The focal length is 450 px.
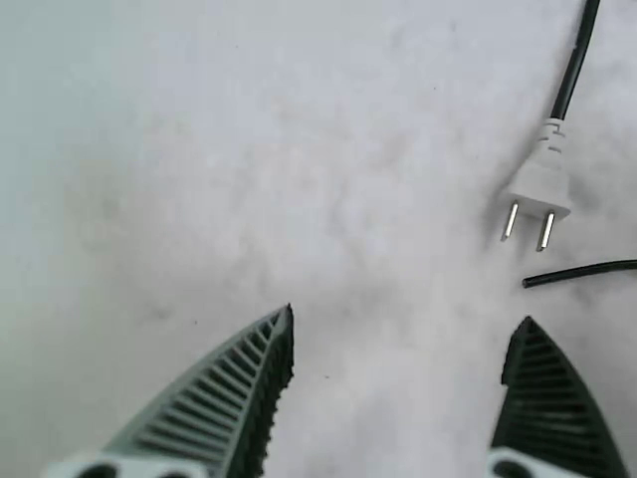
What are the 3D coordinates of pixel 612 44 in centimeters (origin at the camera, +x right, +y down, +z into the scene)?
(10.7, -6.6, 15.8)

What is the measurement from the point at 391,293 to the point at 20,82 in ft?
0.566

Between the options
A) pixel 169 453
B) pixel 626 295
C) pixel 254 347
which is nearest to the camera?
pixel 169 453

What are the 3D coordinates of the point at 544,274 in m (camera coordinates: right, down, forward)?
(0.078, 0.014, 0.150)

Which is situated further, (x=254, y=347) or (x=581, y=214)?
(x=581, y=214)

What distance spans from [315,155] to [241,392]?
0.096m

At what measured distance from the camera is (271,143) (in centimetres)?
17.0

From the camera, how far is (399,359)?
15.1 cm

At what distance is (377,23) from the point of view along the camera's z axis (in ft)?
0.563

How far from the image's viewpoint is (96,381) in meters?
0.163

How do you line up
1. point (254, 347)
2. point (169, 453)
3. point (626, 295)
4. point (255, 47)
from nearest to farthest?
point (169, 453)
point (254, 347)
point (626, 295)
point (255, 47)

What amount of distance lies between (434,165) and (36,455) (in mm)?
175

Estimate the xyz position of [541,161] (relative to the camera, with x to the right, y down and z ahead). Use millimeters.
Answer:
(78, -24, 152)

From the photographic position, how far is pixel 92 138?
0.179 metres

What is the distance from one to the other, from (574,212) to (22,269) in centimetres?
20.1

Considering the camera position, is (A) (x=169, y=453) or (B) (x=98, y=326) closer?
(A) (x=169, y=453)

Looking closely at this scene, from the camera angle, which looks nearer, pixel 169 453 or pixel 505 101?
pixel 169 453

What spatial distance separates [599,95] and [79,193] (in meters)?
0.193

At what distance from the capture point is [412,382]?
150mm

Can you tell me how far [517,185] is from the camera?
15.0 cm

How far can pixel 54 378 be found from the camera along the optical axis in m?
0.165

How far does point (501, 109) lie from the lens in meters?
0.160

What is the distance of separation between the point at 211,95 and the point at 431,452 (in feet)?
0.488
